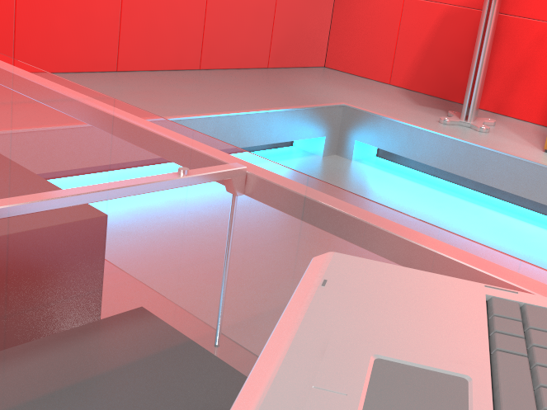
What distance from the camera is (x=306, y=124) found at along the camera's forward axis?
3.26 m

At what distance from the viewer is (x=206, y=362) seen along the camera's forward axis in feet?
1.23

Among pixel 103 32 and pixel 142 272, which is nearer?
pixel 142 272

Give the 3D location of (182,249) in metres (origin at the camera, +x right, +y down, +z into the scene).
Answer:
(-0.06, 0.03, 0.50)

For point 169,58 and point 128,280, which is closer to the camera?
point 128,280

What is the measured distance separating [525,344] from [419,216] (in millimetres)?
2419

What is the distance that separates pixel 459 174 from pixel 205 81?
1.28 metres

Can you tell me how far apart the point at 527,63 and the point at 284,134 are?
134 cm

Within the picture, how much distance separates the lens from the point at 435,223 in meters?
2.74

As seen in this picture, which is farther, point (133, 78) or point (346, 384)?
point (133, 78)

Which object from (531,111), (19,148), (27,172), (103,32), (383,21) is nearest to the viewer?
(27,172)

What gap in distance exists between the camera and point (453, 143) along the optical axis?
304 centimetres

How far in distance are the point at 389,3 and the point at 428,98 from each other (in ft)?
2.04

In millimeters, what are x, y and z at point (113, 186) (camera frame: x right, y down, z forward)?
(-130, -15, 605)

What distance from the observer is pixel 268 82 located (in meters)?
3.68

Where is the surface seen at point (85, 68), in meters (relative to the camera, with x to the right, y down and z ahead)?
(-0.84, -0.61, 3.30)

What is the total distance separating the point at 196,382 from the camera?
14.1 inches

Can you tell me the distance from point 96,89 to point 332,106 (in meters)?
1.06

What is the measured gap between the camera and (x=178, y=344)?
388mm

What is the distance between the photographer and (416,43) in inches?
157

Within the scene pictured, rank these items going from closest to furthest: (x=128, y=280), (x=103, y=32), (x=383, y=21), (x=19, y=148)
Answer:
1. (x=128, y=280)
2. (x=19, y=148)
3. (x=103, y=32)
4. (x=383, y=21)

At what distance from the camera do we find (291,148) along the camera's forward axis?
349cm

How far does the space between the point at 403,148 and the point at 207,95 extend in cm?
89
